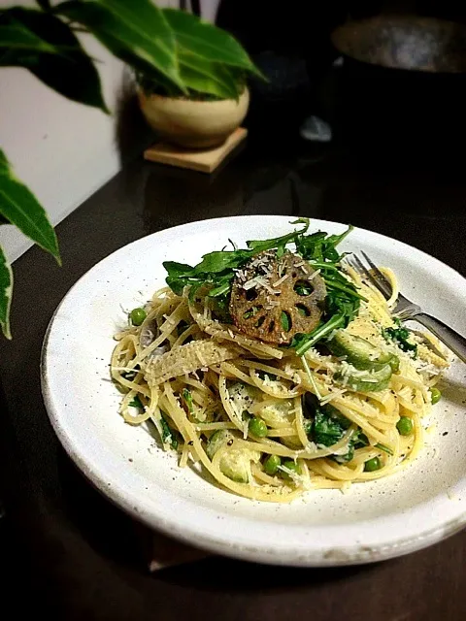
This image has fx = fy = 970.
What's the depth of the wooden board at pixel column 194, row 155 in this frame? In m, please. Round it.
0.87 meters

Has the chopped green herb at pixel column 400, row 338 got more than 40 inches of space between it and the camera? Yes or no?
No

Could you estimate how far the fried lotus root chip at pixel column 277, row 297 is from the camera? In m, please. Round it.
0.52 meters

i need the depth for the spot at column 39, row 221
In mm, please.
388 millimeters

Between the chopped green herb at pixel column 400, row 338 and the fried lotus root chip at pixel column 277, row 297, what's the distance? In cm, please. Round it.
9 centimeters

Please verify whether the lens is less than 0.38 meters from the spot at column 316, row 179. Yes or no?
No

